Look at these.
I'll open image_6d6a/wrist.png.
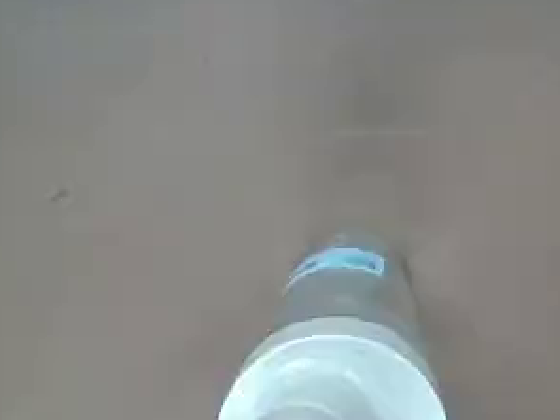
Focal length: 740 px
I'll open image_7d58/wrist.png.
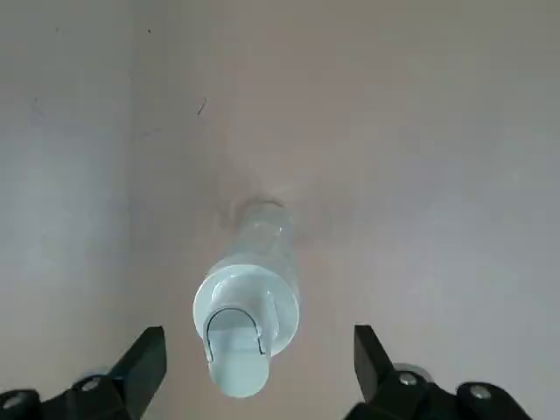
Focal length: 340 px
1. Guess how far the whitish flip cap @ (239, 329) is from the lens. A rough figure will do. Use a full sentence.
The estimated depth of the whitish flip cap @ (239, 329) from the camera is 158 millimetres.
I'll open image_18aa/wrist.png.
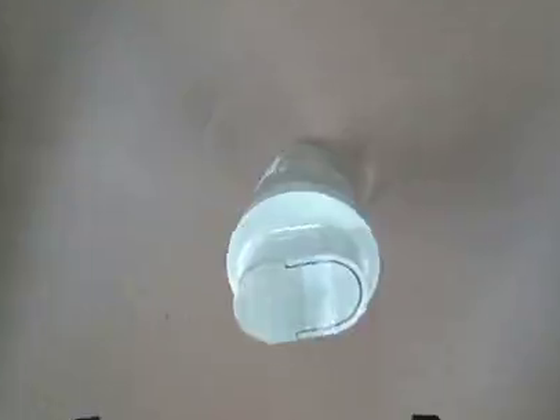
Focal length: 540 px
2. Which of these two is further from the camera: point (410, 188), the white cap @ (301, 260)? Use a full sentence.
Of the two, point (410, 188) and the white cap @ (301, 260), the farther is point (410, 188).
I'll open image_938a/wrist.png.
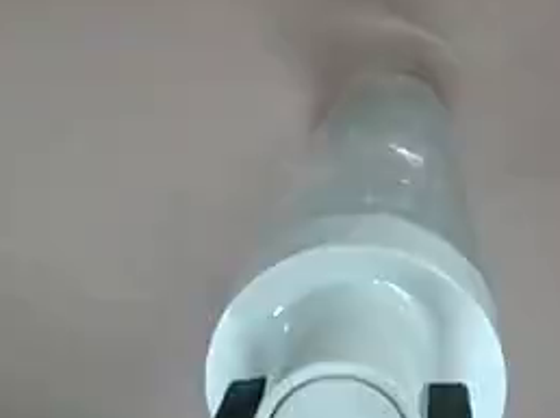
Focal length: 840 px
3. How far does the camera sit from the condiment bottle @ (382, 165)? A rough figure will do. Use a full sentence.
In this image, the depth of the condiment bottle @ (382, 165) is roughly 250 millimetres.
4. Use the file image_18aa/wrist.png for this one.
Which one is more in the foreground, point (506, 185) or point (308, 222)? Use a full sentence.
Out of point (506, 185) and point (308, 222), closest to the camera is point (308, 222).
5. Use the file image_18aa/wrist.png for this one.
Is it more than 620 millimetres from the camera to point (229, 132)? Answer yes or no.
no
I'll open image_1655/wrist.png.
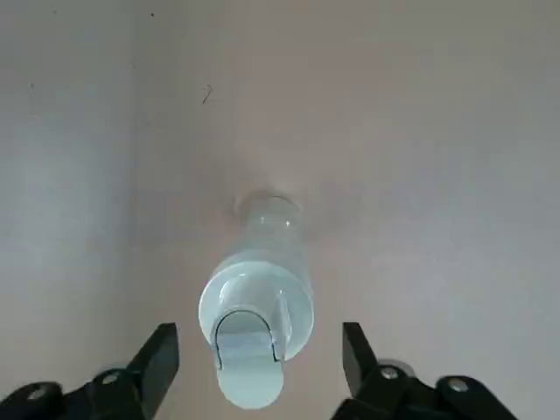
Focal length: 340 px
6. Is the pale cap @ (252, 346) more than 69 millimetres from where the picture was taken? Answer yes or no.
yes
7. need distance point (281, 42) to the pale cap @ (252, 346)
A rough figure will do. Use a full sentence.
The estimated distance from the pale cap @ (252, 346) to point (281, 42) is 316 millimetres.
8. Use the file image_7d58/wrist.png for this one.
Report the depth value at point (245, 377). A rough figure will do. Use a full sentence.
Point (245, 377) is at a depth of 158 millimetres.
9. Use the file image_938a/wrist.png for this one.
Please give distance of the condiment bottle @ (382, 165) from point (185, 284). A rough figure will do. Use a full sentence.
The segment joining the condiment bottle @ (382, 165) and point (185, 284) has a length of 182 millimetres.
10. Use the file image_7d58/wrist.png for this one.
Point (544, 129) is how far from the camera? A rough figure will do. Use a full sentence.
The distance from the camera to point (544, 129) comes out to 377 millimetres.
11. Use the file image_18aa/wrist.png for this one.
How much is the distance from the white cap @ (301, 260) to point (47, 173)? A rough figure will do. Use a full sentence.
The direct distance between the white cap @ (301, 260) and point (47, 173) works out to 325 millimetres.
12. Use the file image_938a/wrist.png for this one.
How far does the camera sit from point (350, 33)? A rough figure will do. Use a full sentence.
Looking through the camera, point (350, 33) is about 369 millimetres away.
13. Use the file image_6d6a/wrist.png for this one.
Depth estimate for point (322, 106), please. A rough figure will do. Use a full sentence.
Looking through the camera, point (322, 106) is about 394 millimetres away.
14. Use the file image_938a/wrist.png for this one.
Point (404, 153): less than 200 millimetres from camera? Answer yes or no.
no
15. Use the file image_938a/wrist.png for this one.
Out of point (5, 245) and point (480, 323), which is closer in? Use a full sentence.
Of point (5, 245) and point (480, 323), the lower depth value goes to point (480, 323).
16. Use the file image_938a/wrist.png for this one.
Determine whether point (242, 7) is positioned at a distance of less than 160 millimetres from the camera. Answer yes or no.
no
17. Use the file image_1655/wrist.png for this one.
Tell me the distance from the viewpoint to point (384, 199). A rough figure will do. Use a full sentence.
The image puts point (384, 199) at a depth of 381 millimetres.
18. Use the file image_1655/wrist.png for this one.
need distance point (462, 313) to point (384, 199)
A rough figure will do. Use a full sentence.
Measured in 3D, the distance from point (462, 313) to point (384, 199) is 173 millimetres.
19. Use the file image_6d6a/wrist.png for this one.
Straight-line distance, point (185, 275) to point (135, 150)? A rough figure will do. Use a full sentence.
The straight-line distance between point (185, 275) and point (135, 150) is 72 millimetres.
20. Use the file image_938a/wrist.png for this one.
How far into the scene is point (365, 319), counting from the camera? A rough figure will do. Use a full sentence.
The distance between the lens and point (365, 319) is 159 millimetres.
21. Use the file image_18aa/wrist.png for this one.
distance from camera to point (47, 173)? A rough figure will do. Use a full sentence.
From where the picture was taken, point (47, 173) is about 434 millimetres away.
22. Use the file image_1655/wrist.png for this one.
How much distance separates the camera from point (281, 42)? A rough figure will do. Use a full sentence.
Seen from the camera, point (281, 42) lies at a depth of 353 millimetres.
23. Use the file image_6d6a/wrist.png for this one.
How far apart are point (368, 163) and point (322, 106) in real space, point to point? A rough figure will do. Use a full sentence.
The vector from point (368, 163) to point (322, 106) has a length of 38 millimetres.
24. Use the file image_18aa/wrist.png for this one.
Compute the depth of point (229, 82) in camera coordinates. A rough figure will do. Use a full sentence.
The range from the camera to point (229, 82) is 413 millimetres.
